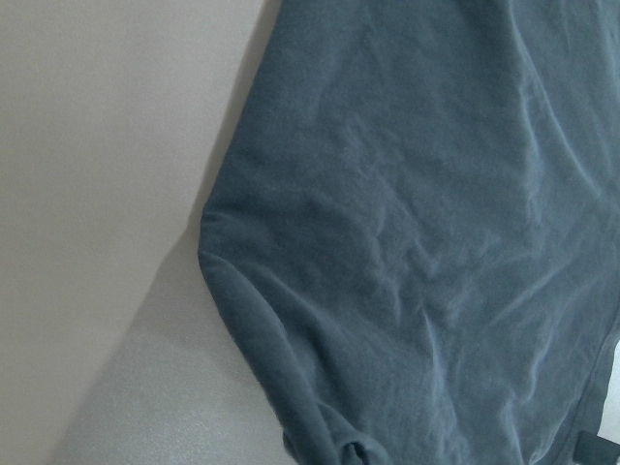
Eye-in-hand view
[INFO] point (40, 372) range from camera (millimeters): 169
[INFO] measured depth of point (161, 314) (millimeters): 189
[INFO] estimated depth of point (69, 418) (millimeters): 176
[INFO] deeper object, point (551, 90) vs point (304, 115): point (551, 90)
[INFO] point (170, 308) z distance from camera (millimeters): 191
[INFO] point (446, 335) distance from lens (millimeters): 271
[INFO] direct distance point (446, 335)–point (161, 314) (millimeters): 168
